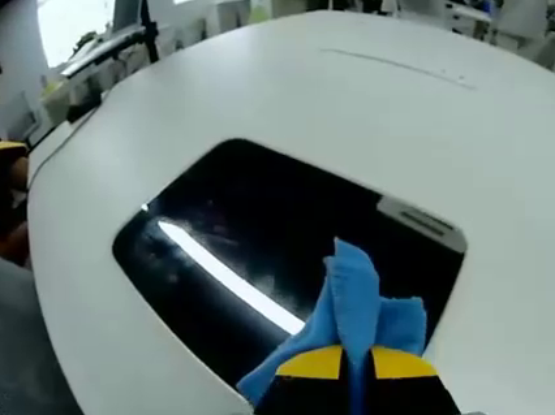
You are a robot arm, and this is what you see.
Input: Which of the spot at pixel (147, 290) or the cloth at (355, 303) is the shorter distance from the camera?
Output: cloth at (355, 303)
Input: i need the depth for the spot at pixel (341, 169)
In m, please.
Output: 0.218
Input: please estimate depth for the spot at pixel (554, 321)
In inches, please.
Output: 3.8
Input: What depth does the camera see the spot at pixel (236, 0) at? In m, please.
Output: 3.594
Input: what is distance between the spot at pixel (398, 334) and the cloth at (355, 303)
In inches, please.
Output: 1.0
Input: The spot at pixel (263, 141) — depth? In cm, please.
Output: 26.3
